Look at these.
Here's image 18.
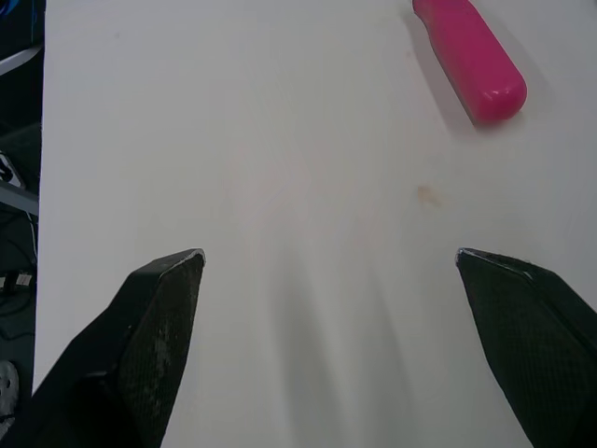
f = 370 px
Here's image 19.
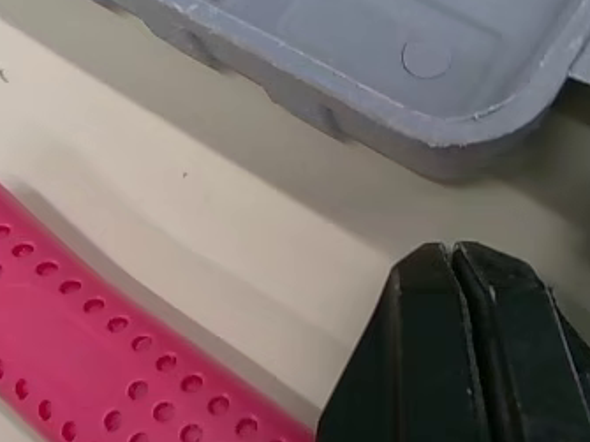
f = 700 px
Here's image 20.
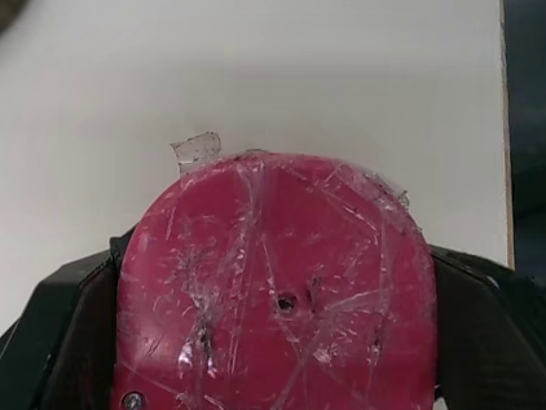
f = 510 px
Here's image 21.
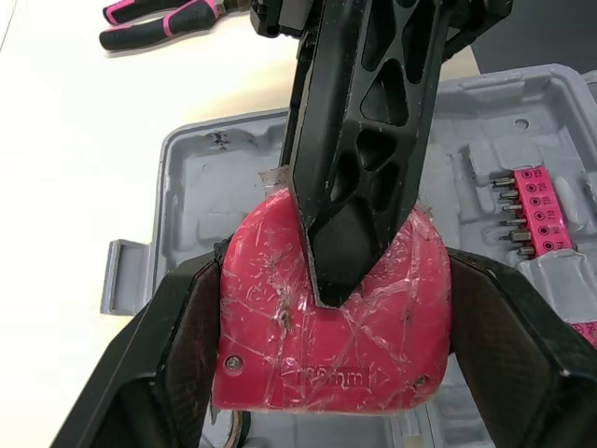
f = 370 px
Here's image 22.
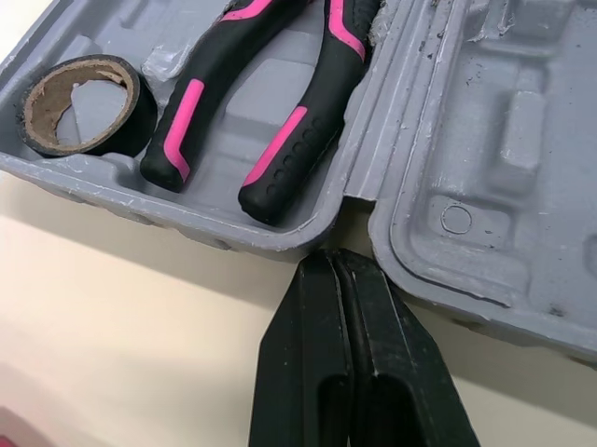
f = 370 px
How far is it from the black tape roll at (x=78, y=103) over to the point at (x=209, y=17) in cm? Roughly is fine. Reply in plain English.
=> The distance from the black tape roll at (x=78, y=103) to the point at (x=209, y=17) is 5 centimetres.
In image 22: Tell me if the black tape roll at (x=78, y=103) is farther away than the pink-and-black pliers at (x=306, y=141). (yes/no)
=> Yes.
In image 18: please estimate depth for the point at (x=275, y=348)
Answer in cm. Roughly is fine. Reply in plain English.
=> The camera sees the point at (x=275, y=348) at a depth of 16 centimetres.
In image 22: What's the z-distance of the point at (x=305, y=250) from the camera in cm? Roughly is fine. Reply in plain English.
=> The point at (x=305, y=250) has a depth from the camera of 9 centimetres.
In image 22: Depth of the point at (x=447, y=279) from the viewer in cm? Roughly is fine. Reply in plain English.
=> By my estimate, the point at (x=447, y=279) is 7 centimetres from the camera.
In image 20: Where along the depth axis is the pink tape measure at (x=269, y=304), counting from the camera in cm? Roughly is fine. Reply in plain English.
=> The range from the camera to the pink tape measure at (x=269, y=304) is 8 centimetres.
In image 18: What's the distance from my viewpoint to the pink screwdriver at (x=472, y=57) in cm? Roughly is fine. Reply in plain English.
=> The range from the camera to the pink screwdriver at (x=472, y=57) is 16 centimetres.
